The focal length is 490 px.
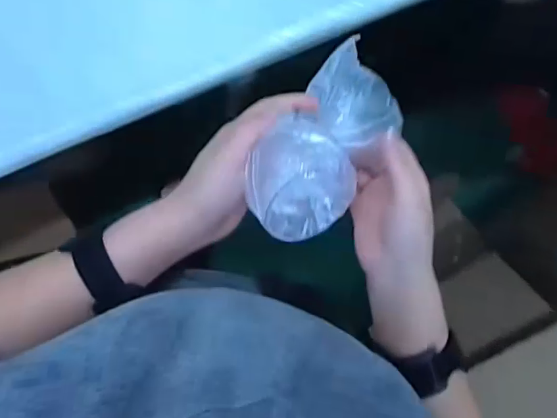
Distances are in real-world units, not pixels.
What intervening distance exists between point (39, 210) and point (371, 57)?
2.671 ft

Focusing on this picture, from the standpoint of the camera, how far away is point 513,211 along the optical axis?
1079 millimetres

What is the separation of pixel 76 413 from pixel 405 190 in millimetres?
246

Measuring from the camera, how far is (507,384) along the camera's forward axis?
3.474ft

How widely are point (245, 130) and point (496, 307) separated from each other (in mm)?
952

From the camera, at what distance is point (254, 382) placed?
0.802ft

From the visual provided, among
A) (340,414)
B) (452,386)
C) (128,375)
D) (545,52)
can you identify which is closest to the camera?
(128,375)

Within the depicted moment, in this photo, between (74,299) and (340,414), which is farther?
(74,299)

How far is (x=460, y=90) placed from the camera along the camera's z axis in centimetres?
110.4

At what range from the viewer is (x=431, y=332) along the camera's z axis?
1.194 ft

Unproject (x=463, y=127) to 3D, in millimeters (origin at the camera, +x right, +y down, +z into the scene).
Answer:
(427, -188, 1128)

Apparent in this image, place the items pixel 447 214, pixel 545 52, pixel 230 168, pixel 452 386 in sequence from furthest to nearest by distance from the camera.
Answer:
pixel 447 214 > pixel 545 52 > pixel 452 386 > pixel 230 168

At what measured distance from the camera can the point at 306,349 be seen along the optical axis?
0.270 metres

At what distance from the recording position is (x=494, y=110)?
1.072m

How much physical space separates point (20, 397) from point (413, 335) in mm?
265

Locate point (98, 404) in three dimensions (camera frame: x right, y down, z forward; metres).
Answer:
(-0.074, 0.080, 0.206)

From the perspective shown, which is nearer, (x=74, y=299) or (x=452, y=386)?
(x=74, y=299)

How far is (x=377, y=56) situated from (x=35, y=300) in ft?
3.327

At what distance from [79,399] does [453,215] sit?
1266 millimetres

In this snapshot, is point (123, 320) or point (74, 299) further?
point (74, 299)

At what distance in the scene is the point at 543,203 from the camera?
1028mm

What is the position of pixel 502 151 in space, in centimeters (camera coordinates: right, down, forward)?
(49.5, -12.8, 107.9)

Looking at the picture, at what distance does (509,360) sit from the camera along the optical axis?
3.481 ft
